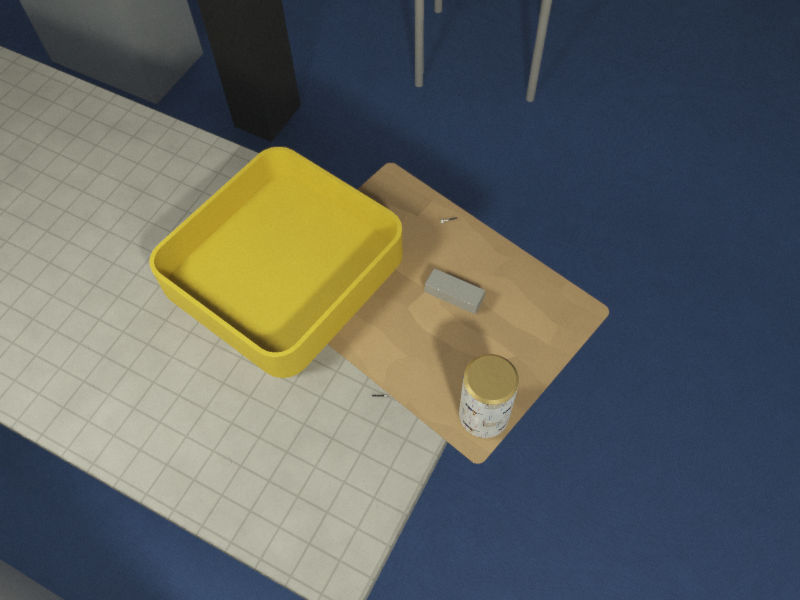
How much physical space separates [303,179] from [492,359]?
1.522ft

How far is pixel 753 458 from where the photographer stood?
1.947 metres

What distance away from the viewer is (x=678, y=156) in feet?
8.025

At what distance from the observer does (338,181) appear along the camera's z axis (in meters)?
1.138

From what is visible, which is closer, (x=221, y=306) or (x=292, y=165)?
(x=221, y=306)

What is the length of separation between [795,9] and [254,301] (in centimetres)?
256.8

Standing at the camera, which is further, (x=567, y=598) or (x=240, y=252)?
(x=567, y=598)

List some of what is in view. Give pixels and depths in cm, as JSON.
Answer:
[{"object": "can", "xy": [488, 395], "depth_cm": 90.2}, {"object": "block", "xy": [454, 291], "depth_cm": 108.8}]

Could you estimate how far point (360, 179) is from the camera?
2.424 metres

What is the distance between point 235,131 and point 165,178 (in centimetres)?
136.1

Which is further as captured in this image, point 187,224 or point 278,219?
point 278,219

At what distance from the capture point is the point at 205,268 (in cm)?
114.0

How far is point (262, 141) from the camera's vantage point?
8.238 ft

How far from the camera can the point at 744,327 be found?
7.004ft

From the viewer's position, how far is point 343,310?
1.059m

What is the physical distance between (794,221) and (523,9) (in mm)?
1213

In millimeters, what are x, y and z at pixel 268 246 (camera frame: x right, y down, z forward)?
(-199, -81, 1158)

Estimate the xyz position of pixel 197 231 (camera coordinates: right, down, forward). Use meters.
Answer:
(-0.300, -0.101, 1.136)
